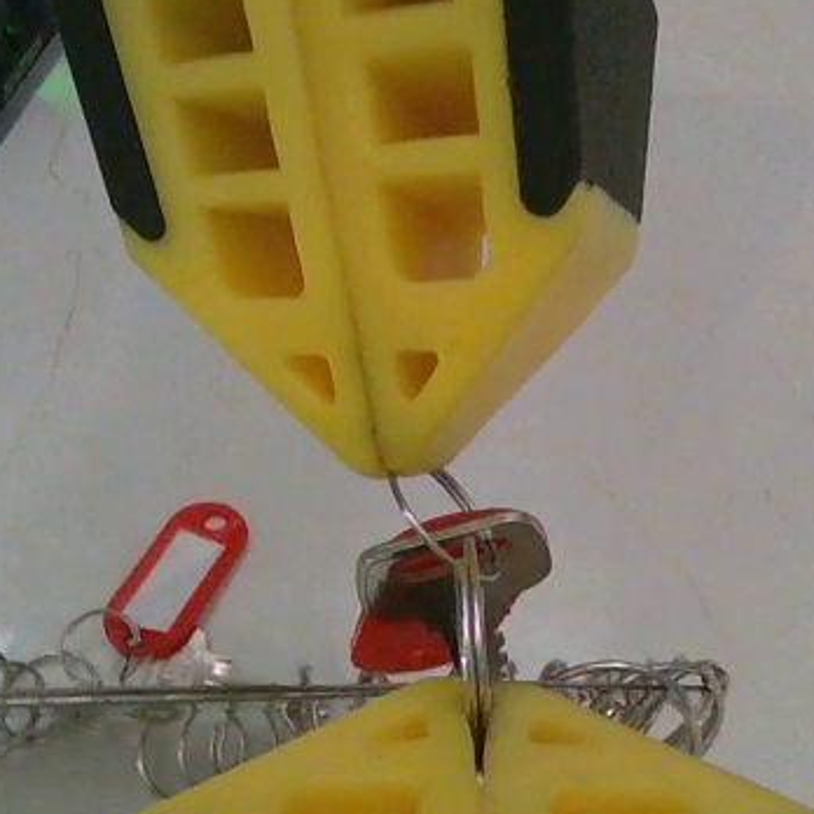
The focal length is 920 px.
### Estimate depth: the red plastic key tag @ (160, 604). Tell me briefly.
Looking through the camera, the red plastic key tag @ (160, 604) is about 23.2 cm away.

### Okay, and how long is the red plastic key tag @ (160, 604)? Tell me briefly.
Taking its longest dimension, the red plastic key tag @ (160, 604) measures about 4.7 cm.

